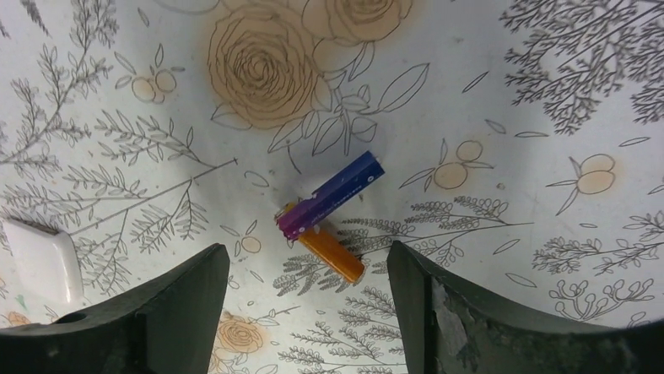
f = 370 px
The TCP must translate sideways to align with the dark blue-purple battery near 332,196, by 0.9 cm to the right.
For alignment with the orange battery near 332,254, the direction of travel is right.
The depth of the orange battery near 332,254 is 15.0 cm.
